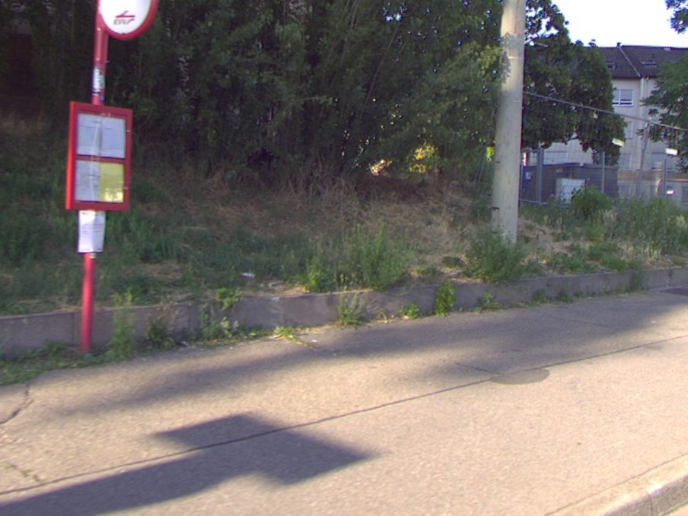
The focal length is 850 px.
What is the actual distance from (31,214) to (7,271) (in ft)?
2.44

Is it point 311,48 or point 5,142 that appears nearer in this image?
point 5,142

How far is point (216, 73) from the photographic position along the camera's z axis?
9.74 meters

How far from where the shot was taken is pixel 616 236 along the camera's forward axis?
13.2m

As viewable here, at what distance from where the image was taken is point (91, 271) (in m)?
7.28

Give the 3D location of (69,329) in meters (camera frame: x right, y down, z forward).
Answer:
(-2.05, 0.52, 6.27)

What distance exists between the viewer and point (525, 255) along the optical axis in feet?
36.9

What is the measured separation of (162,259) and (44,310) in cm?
212

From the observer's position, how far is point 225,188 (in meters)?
10.4

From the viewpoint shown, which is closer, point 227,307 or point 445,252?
point 227,307

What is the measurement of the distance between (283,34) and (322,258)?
2581mm

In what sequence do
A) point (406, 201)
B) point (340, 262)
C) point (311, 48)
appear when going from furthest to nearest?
point (406, 201) → point (311, 48) → point (340, 262)

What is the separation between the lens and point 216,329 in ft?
23.2

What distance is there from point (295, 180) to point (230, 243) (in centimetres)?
245

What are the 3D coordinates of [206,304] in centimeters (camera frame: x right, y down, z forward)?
(-114, 37, 701)

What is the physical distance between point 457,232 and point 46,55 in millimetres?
5968

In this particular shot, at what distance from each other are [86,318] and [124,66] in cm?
476

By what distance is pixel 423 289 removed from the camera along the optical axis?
8858 millimetres

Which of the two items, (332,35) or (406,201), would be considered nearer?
(332,35)

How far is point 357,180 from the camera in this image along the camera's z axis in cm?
1227

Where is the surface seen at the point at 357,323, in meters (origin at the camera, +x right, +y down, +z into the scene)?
(0.12, 0.59, 7.93)

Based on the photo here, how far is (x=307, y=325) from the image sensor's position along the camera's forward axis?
7.73 metres

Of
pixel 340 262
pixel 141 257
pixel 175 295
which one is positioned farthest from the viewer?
pixel 340 262
